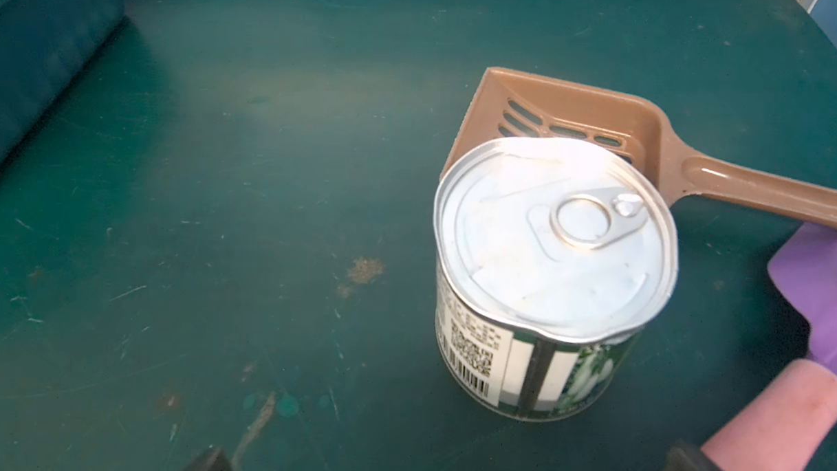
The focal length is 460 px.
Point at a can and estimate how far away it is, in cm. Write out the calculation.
Location: (554, 229)
Edges: (437, 280), (675, 277)
Apparent size = √((675 − 437)² + (280 − 277)²) = 238 px
Real size ≈ 7.2 cm
Distance = focal length × real size ÷ apparent size = 460 × 7.2 ÷ 238 = 13.9 cm
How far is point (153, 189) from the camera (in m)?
0.247
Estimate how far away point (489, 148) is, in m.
0.169
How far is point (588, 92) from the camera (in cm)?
25.4
